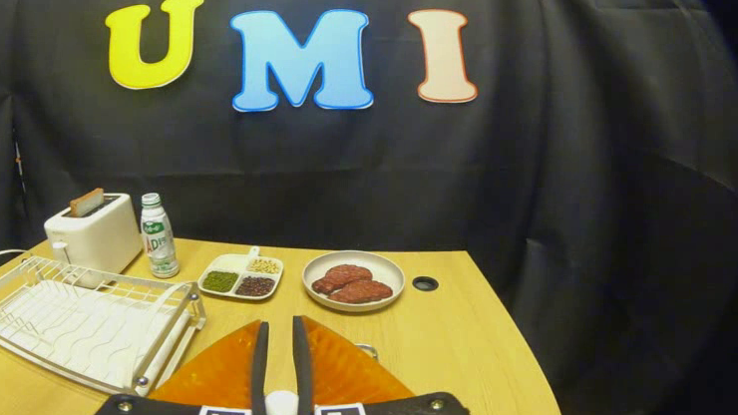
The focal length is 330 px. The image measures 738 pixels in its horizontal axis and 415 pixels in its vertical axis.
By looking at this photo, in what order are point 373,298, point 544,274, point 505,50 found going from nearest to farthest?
1. point 373,298
2. point 505,50
3. point 544,274

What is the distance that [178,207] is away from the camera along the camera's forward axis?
0.793 m

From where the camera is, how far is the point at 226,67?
70.4 cm

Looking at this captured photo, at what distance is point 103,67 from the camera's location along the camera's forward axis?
0.615 metres

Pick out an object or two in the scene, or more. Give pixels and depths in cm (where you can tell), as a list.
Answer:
- wooden table (466,359): 44.6 cm
- white wire dish rack (77,319)
- small bottle (157,234): 53.4 cm
- white toaster (92,231): 44.6 cm

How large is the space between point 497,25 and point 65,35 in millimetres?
1331

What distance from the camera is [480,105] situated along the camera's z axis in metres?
0.834

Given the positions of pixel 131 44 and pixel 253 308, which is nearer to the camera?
pixel 253 308

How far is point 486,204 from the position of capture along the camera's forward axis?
3.044 ft

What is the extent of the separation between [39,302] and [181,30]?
84.1 cm

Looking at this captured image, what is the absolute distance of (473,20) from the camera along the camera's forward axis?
2.491 feet

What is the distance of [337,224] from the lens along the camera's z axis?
34.92 inches

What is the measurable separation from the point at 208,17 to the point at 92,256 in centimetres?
74.0

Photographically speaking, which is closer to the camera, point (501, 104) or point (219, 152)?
point (219, 152)

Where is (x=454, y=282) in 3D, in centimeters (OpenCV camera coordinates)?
(19.6, 18.9, 69.6)

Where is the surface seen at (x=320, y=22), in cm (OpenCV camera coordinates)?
(-9.4, -54.3, 70.9)

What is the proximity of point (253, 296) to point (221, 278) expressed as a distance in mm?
94

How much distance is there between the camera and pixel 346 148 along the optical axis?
2.707ft
